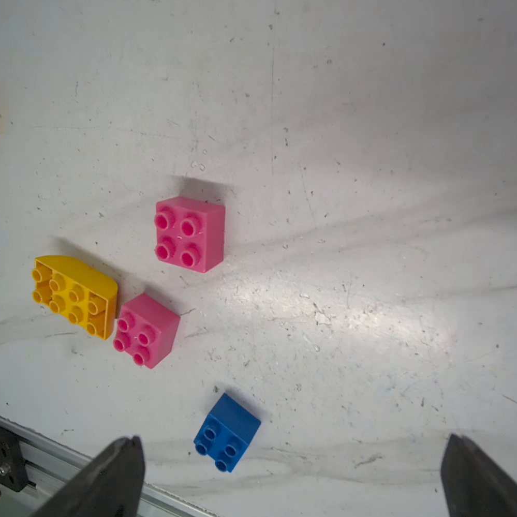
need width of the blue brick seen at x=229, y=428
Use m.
0.031 metres

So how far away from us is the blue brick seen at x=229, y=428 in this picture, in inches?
8.6 inches

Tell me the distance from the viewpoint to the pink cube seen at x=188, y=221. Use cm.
17.9 centimetres

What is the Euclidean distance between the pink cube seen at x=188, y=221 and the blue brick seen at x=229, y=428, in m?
0.124 metres

